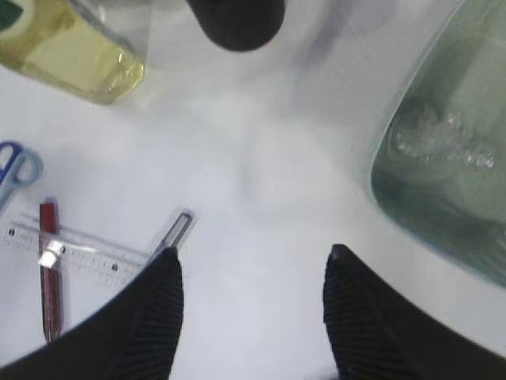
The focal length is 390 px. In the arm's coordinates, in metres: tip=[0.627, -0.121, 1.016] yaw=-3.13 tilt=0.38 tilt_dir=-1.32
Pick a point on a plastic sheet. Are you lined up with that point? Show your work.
Plastic sheet: at (435, 142)
Where the gripper would land: (269, 187)
Gap right in the picture ≈ 0.139 m
Gap up in the picture ≈ 0.038 m
Picture right, in the arm's axes = (cos(yaw), sin(yaw)) = (cos(-3.13), sin(-3.13)) = (-1.000, -0.012)
Picture up, in the arm's axes = (-sin(yaw), cos(yaw)) = (0.012, -1.000)
Move = gap right · picture right + gap up · picture up = 0.139 · (-1.000, -0.012) + 0.038 · (0.012, -1.000) = (-0.139, -0.040) m
New position = tip + move = (0.627, -0.121) + (-0.139, -0.040) = (0.488, -0.161) m
Length of the move = √((-0.139)² + (-0.040)²) = 0.145 m
Lined up (within 0.02 m)? 0.145 ≥ 0.02, so no
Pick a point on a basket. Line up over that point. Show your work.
Basket: at (451, 158)
Where the gripper would land: (269, 187)
Gap right in the picture ≈ 0.152 m
Gap up in the picture ≈ 0.025 m
Picture right, in the arm's axes = (cos(yaw), sin(yaw)) = (cos(-3.13), sin(-3.13)) = (-1.000, -0.012)
Picture up, in the arm's axes = (-sin(yaw), cos(yaw)) = (0.012, -1.000)
Move = gap right · picture right + gap up · picture up = 0.152 · (-1.000, -0.012) + 0.025 · (0.012, -1.000) = (-0.152, -0.027) m
New position = tip + move = (0.627, -0.121) + (-0.152, -0.027) = (0.475, -0.148) m
Length of the move = √((-0.152)² + (-0.027)²) = 0.154 m
Lined up before moving (within 0.02 m)? 0.154 ≥ 0.02, so no
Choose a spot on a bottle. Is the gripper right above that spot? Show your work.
Bottle: at (72, 55)
Where the gripper would land: (269, 187)
Gap right in the picture ≈ -0.135 m
Gap up in the picture ≈ 0.098 m
Picture right, in the arm's axes = (cos(yaw), sin(yaw)) = (cos(-3.13), sin(-3.13)) = (-1.000, -0.012)
Picture up, in the arm's axes = (-sin(yaw), cos(yaw)) = (0.012, -1.000)
Move = gap right · picture right + gap up · picture up = -0.135 · (-1.000, -0.012) + 0.098 · (0.012, -1.000) = (0.136, -0.096) m
New position = tip + move = (0.627, -0.121) + (0.136, -0.096) = (0.763, -0.217) m
Length of the move = √(0.136² + (-0.096)²) = 0.166 m
Lined up (within 0.02 m)? 0.166 ≥ 0.02, so no
